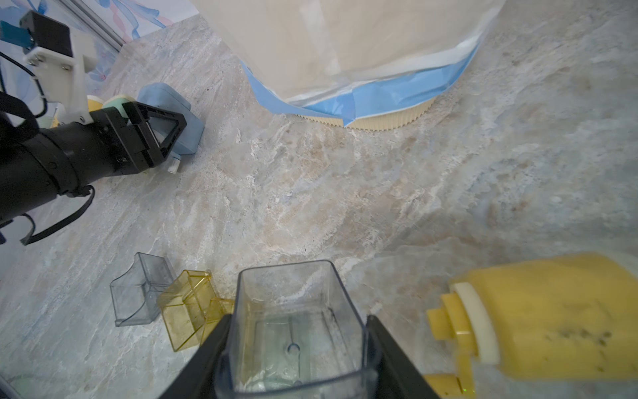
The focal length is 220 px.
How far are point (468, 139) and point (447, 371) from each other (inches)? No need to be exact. 7
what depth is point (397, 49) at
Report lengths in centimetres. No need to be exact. 14
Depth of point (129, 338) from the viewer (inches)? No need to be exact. 11
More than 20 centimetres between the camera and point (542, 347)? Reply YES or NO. NO
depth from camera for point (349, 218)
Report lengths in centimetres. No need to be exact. 23
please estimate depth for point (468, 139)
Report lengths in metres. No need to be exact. 0.21
